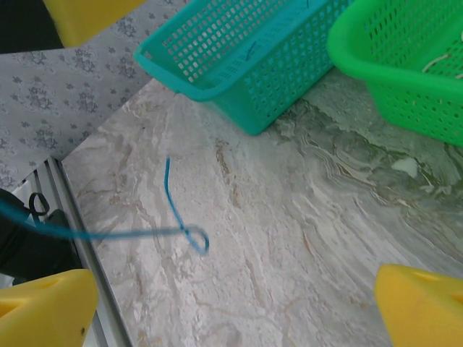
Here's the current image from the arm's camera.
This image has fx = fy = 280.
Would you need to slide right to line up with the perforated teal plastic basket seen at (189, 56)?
no
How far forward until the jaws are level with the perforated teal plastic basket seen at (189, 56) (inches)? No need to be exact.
17
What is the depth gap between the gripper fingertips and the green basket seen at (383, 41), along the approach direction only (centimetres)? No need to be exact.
23
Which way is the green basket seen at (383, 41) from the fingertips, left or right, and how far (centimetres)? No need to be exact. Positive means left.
-15
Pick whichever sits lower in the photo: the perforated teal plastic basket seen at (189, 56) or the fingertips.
the fingertips
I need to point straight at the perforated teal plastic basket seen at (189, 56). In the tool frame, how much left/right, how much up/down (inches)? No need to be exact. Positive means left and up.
3, 2
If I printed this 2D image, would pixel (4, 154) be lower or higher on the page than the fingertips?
higher
